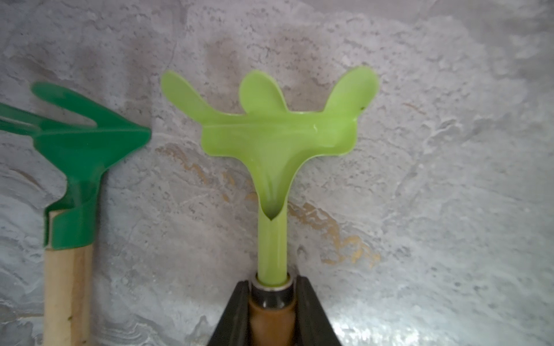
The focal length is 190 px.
If the image is cropped to the columns between its right edge and the dark green hand rake seen at (75, 149)'s center, is the light green hand rake seen at (270, 134)'s center inside the crop?
yes
Sweeping a vertical line from the image's left edge toward its right, would it reach the dark green hand rake seen at (75, 149) before the light green hand rake seen at (270, 134)?
yes
